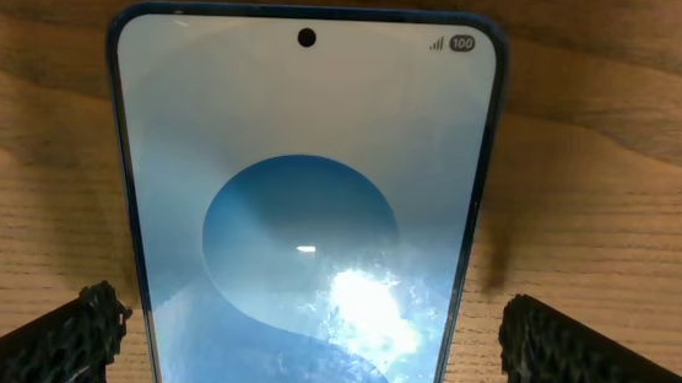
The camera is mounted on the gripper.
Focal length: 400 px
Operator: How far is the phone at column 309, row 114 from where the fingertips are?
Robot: 1.9 inches.
